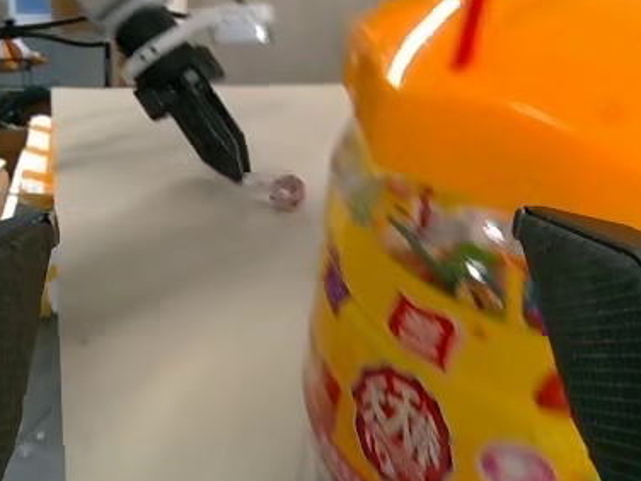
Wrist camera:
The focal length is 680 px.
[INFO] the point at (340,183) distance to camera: 19.0 cm
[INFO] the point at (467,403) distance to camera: 16.8 cm
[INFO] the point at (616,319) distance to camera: 8.1 cm
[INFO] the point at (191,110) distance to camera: 47.4 cm
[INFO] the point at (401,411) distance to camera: 18.4 cm
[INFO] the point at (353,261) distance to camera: 18.3 cm
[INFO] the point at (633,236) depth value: 8.4 cm
